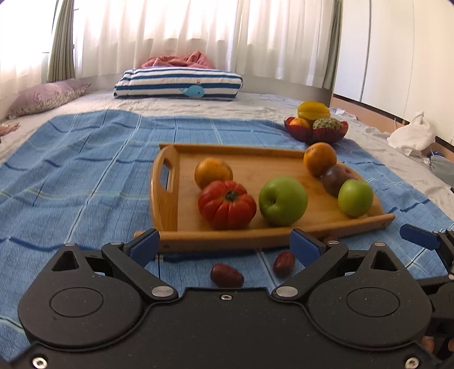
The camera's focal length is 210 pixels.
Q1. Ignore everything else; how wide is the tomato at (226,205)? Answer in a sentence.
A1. The tomato at (226,205) is approximately 6.1 cm in width.

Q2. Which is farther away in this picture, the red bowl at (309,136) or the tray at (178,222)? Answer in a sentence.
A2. Of the red bowl at (309,136) and the tray at (178,222), the camera is farther from the red bowl.

